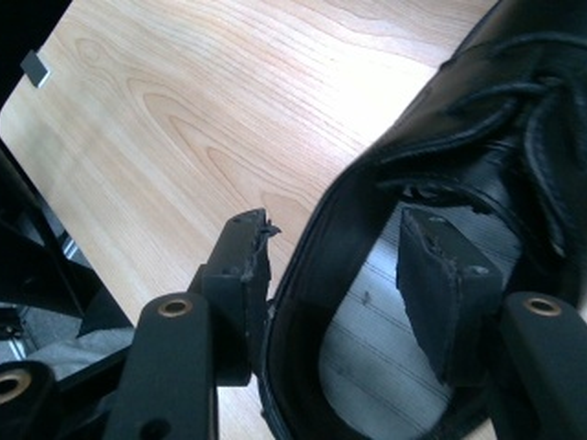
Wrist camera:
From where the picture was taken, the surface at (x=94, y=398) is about 62 mm away.
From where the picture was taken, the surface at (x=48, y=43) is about 402 mm away.
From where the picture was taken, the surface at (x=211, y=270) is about 75 mm away.
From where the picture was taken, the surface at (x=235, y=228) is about 92 mm away.
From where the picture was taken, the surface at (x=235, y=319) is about 75 mm away.
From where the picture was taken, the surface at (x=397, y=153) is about 93 mm away.
